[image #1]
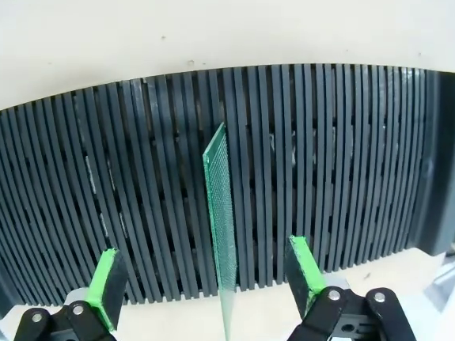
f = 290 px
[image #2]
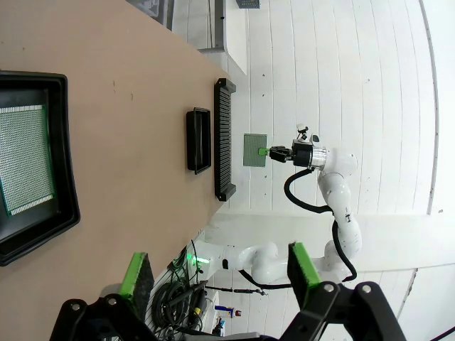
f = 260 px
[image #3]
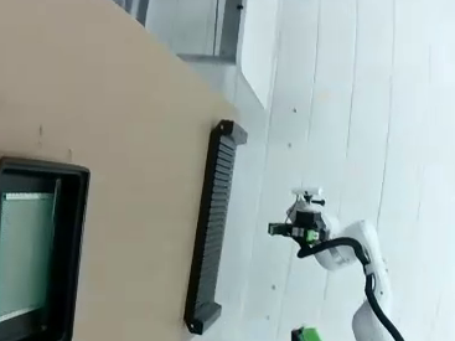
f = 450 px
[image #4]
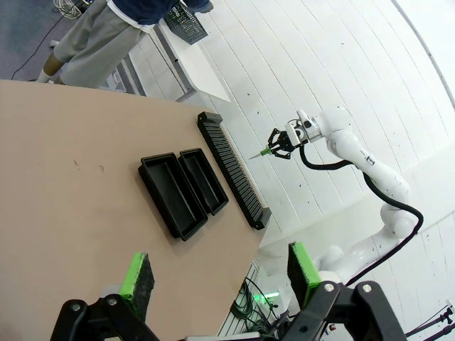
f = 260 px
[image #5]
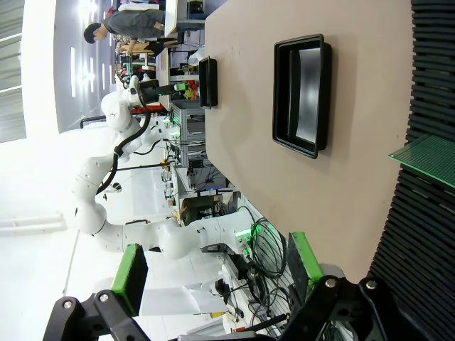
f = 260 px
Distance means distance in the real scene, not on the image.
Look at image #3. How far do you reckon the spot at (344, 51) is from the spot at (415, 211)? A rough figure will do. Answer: 812 millimetres
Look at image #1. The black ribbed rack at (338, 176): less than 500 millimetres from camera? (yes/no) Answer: yes
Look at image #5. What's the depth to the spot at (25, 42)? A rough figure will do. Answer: 2636 millimetres
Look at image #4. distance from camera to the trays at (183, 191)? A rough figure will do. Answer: 620 millimetres
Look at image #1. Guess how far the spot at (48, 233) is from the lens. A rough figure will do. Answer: 190 millimetres
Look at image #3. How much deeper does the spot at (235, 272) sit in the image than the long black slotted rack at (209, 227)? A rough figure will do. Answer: 1128 millimetres
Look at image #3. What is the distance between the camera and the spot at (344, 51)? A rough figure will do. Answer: 2062 millimetres
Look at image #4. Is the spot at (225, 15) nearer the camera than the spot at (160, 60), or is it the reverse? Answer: the spot at (225, 15)
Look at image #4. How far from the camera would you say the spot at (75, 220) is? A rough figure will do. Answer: 330 millimetres
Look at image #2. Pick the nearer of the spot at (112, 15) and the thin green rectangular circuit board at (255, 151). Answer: the spot at (112, 15)
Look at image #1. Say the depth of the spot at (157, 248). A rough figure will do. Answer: 205 millimetres
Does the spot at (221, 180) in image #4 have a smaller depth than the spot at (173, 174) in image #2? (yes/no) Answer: no
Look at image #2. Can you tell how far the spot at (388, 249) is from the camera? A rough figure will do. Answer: 1894 millimetres
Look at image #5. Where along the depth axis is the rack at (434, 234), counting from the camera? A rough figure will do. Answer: 202 millimetres
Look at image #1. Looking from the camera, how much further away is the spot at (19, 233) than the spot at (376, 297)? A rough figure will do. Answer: 95 millimetres
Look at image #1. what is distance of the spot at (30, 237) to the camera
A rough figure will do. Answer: 186 millimetres
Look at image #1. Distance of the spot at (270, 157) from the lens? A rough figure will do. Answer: 199 millimetres
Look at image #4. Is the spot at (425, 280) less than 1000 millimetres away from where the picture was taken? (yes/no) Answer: no
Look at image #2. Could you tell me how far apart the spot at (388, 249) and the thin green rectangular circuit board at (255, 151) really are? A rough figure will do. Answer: 1833 millimetres
